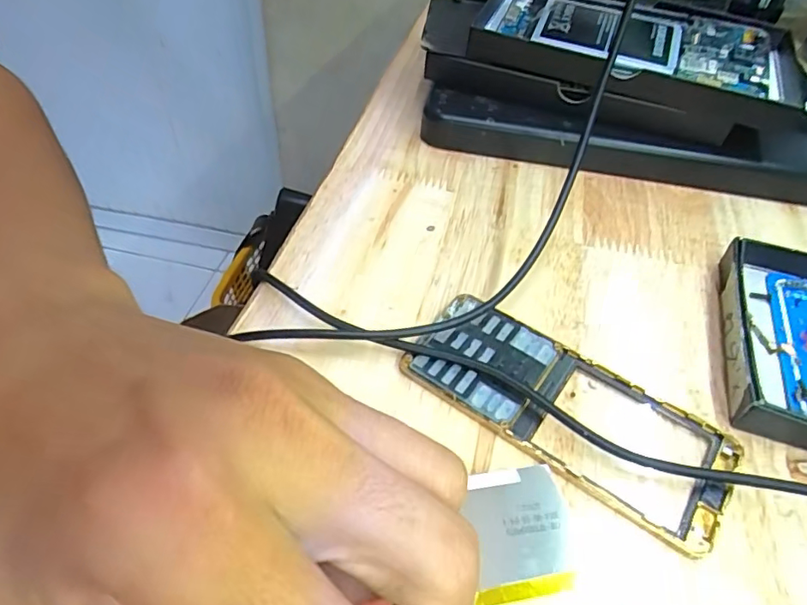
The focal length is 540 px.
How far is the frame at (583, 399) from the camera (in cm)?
20.0
